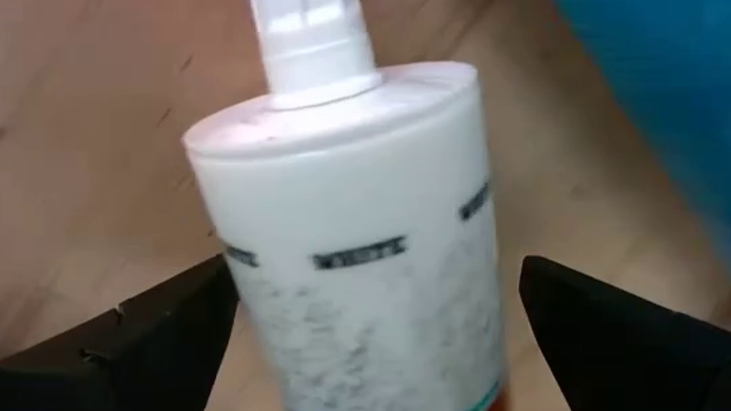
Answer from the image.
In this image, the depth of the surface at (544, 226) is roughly 11.9 centimeters.
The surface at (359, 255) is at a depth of 6.1 centimeters.
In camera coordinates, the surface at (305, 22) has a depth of 6.5 centimeters.
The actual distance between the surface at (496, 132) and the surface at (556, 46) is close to 2.3 centimeters.
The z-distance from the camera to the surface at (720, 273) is 13.7 centimeters.
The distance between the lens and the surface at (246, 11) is 8.5 centimeters.
